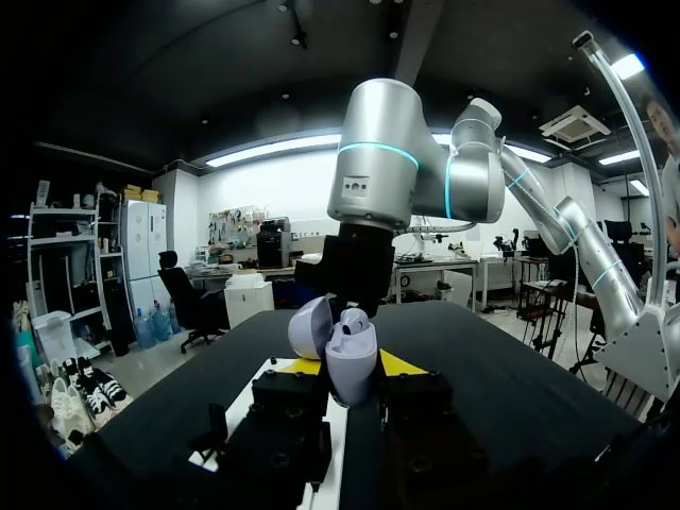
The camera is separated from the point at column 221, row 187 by 10.4 feet.
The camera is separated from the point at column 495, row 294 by 10.3 feet.
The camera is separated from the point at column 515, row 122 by 8.1 feet.
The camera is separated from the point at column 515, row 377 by 0.8 feet.
